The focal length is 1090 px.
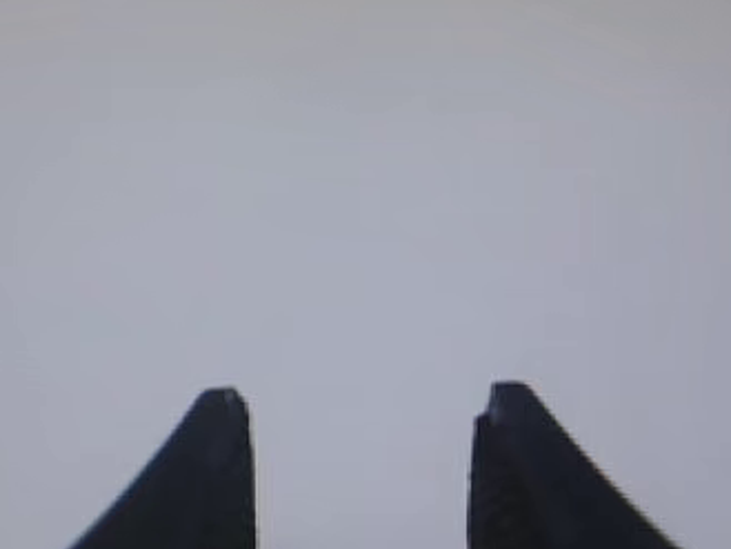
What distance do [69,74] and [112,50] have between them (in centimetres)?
2.1

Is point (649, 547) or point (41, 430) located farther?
point (41, 430)

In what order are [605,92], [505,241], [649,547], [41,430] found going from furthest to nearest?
[605,92] > [505,241] > [41,430] > [649,547]

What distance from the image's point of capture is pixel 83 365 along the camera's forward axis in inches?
14.54

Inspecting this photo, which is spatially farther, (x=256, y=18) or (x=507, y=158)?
(x=256, y=18)

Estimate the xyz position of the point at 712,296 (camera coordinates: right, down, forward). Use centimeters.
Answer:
(12.7, 0.8, 40.1)

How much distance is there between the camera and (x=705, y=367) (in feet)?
1.260

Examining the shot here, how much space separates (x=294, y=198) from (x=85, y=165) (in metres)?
0.081

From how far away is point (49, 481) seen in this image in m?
0.347

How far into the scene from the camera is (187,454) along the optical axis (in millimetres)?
100

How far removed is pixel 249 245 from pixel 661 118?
0.180m

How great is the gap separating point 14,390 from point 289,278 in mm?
100

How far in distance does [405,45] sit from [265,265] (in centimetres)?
12.8

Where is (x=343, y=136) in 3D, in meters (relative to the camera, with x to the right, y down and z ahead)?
(-0.009, -0.055, 0.432)

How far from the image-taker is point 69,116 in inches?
16.89

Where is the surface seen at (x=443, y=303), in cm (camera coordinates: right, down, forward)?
(2.8, 1.0, 39.2)

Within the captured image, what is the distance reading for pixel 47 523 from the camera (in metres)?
0.339

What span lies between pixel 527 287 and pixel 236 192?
0.377 feet

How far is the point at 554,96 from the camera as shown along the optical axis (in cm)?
45.2

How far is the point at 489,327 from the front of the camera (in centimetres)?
38.8

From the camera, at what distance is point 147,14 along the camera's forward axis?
464 mm

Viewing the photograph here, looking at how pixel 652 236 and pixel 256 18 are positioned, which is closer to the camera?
pixel 652 236

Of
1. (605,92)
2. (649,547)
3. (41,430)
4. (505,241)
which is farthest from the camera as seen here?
(605,92)
